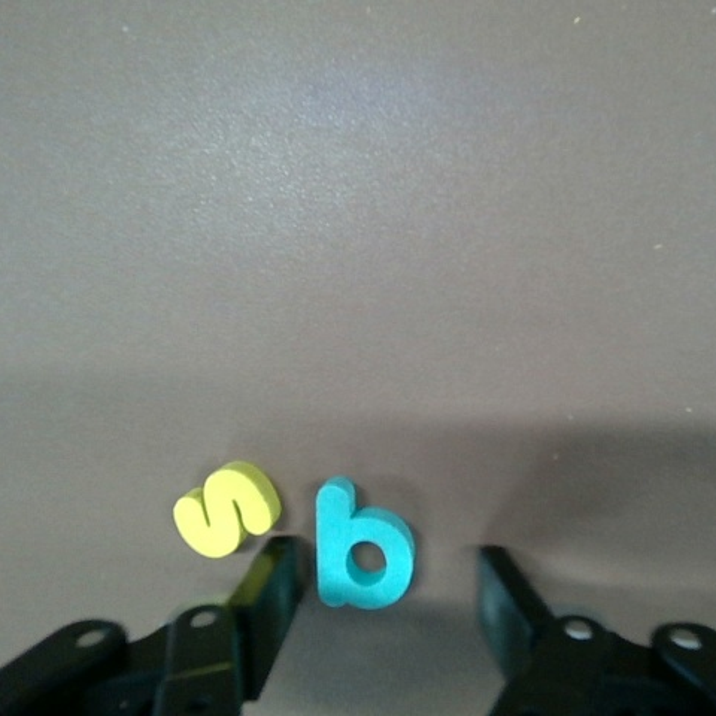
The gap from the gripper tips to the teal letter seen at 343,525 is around 33 millimetres.
